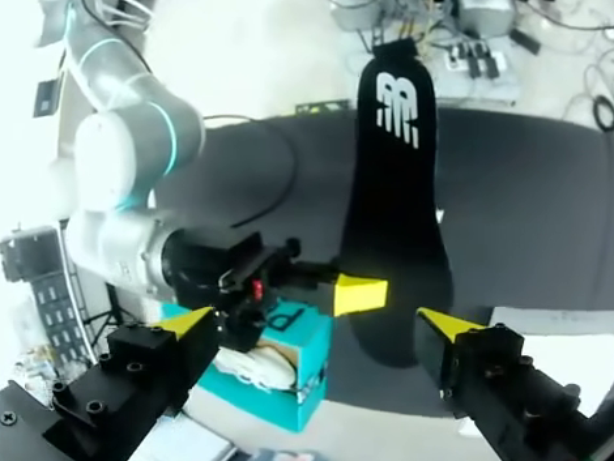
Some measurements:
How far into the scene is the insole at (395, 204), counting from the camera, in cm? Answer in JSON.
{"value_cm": 18.2}

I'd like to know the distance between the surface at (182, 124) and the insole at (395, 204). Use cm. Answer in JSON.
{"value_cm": 26.6}

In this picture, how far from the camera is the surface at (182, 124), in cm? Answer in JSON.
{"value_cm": 29.5}

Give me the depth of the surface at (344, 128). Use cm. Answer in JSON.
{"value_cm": 50.6}

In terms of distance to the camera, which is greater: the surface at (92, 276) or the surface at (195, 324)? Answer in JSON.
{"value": "surface at (92, 276)"}

